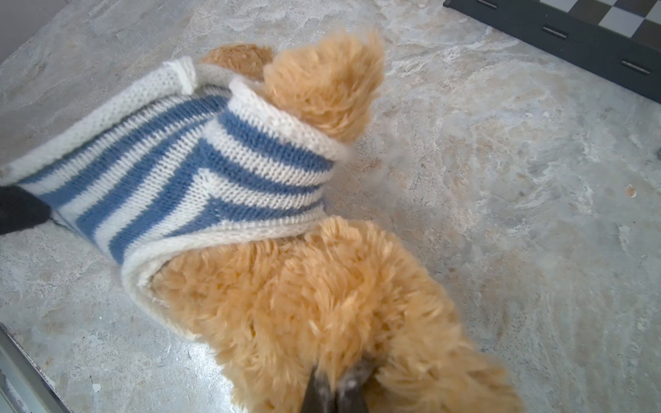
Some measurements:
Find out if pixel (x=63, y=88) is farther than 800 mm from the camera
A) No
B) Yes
A)
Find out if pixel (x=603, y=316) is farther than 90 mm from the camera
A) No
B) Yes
B)
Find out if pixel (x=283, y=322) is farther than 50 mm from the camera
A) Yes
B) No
A)
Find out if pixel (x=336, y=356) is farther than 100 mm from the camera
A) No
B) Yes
A)
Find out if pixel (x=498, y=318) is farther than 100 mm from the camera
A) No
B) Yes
B)
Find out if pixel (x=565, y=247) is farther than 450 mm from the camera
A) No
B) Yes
A)
